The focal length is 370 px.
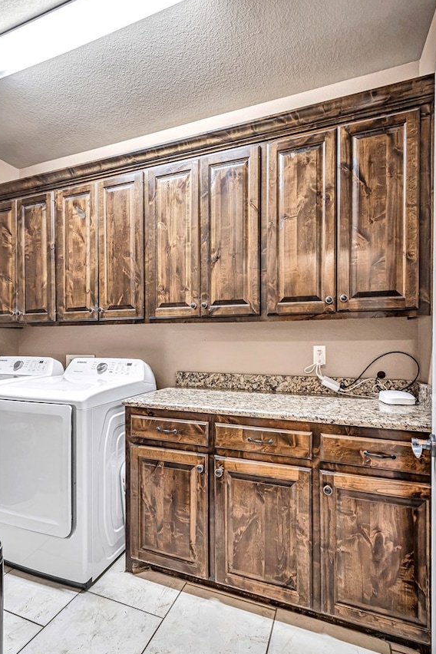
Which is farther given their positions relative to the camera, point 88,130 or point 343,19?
point 88,130

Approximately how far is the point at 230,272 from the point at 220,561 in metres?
1.45

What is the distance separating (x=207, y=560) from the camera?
173 cm

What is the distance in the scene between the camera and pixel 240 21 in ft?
5.64

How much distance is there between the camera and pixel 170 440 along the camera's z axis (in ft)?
5.98

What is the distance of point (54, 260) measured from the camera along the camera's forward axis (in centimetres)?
255

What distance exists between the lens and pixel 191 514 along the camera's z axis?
176 cm

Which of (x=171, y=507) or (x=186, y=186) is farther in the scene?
(x=186, y=186)

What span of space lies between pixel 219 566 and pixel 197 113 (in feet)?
8.61

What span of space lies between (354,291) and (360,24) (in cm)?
121

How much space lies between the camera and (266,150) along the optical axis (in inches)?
77.5

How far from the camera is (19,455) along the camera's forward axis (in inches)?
75.1

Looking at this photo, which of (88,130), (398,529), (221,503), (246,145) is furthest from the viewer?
(88,130)

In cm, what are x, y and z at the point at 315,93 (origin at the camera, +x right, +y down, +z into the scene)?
(57, -137, 222)

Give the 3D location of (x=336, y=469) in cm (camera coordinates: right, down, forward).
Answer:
(50, 60, 153)

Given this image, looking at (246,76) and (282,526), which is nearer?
(282,526)

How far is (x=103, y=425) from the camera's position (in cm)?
195

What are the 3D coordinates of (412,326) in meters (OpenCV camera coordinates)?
(1.04, 0.00, 1.99)

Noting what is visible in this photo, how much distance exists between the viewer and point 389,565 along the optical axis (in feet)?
4.72

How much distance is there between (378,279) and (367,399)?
24.9 inches

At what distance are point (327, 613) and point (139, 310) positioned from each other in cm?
178

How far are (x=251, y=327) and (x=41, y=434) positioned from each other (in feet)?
4.37

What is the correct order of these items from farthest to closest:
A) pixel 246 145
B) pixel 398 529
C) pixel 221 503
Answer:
pixel 246 145
pixel 221 503
pixel 398 529
